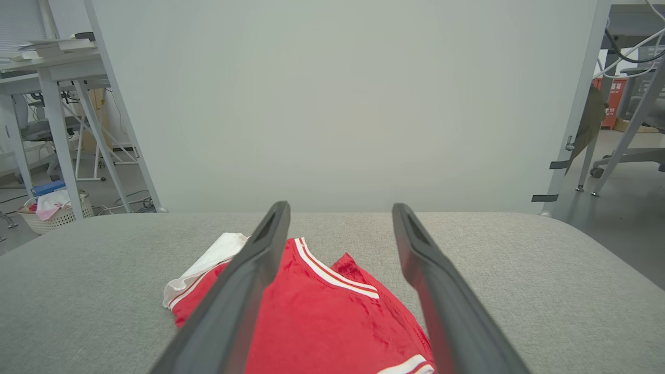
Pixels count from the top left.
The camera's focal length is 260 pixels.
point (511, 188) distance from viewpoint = 67.1 cm
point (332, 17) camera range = 56.5 cm
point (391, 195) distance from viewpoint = 72.6 cm
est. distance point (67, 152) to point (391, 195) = 131.0 cm
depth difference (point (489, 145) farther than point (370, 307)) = 37.4 cm
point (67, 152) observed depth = 101.5 cm
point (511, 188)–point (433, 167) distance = 21.9 cm
